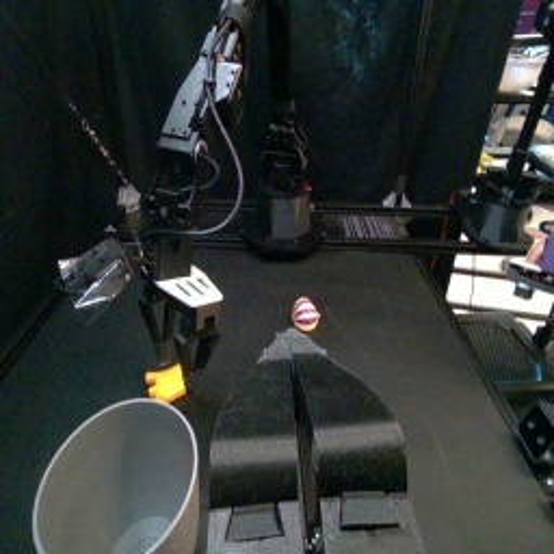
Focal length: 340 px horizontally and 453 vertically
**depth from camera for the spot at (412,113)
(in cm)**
Roughly 95.5 cm

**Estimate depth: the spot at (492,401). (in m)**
Roughly 0.485 m

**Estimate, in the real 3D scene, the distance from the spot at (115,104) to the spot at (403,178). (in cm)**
Roughly 84.8 cm

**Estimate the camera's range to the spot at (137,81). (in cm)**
Roughly 95.8 cm

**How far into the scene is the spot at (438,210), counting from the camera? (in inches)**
Roughly 38.1 in

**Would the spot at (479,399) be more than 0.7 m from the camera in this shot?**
No

